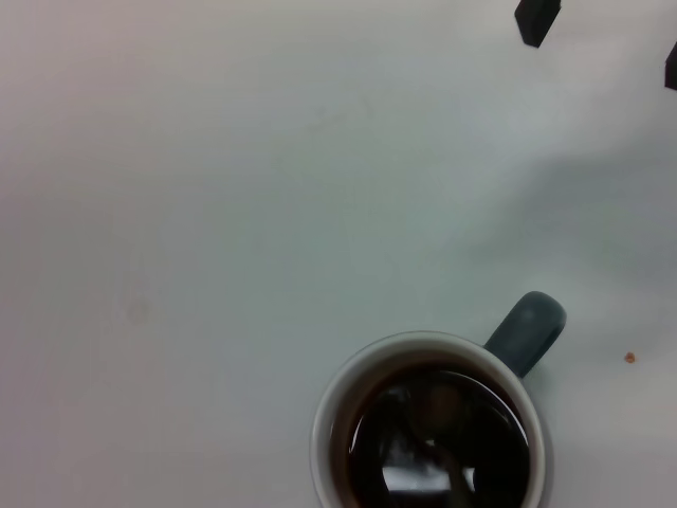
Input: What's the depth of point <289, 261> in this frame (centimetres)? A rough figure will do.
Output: 34 centimetres
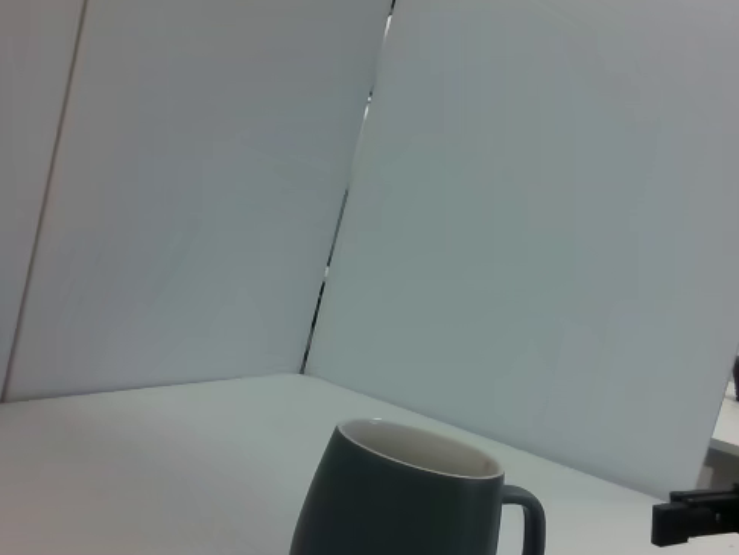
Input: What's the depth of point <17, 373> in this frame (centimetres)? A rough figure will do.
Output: 62 centimetres
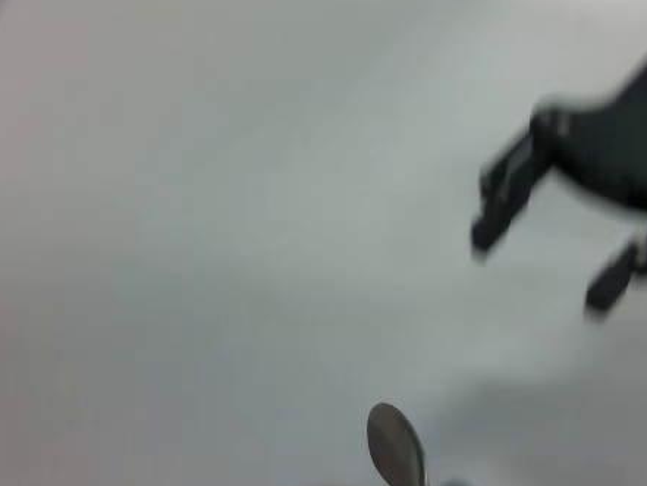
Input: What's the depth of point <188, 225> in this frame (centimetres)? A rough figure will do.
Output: 52 centimetres
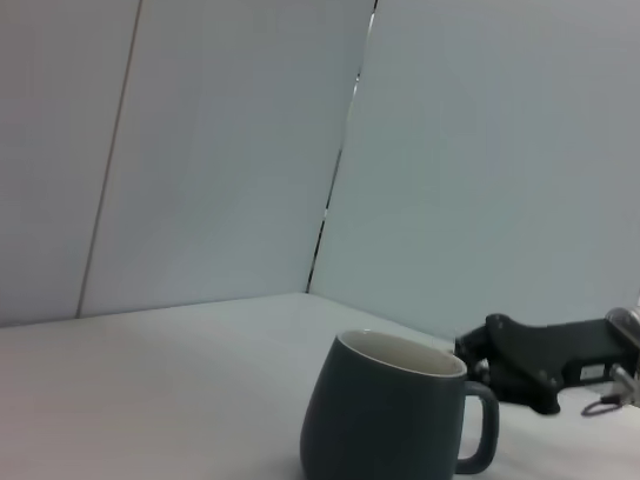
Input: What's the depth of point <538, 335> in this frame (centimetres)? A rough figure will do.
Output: 51 centimetres
